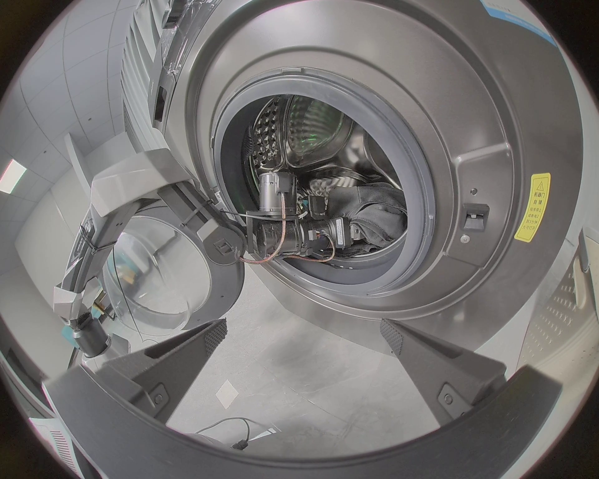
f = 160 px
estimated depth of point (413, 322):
205 millimetres.
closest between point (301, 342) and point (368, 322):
Point (368, 322).
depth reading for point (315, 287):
331 millimetres.
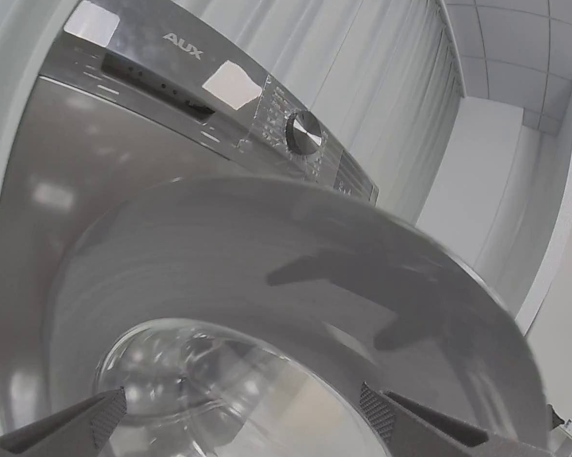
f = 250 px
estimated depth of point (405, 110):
1631 millimetres.
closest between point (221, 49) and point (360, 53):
Point (221, 49).
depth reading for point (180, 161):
249 millimetres.
